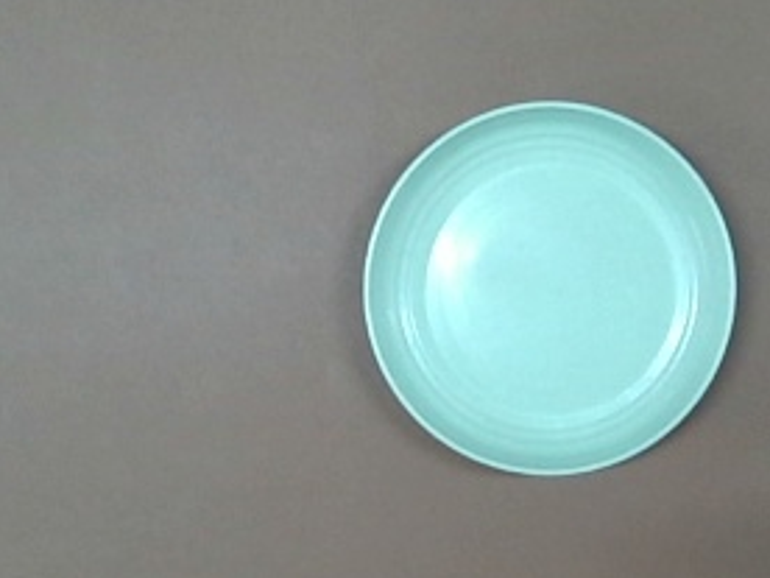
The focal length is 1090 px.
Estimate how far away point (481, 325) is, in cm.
60.5
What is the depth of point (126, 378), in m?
0.622
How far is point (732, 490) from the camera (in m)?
0.614
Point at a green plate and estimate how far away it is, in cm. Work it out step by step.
Position in the image: (550, 252)
Opposite edges: (366, 289), (735, 289)
Span in the image = 735 - 366 = 369 px
Actual span ≈ 19.9 cm
Distance = focal length * actual span / span in the image = 1090 * 19.9 / 369 = 58.8 cm
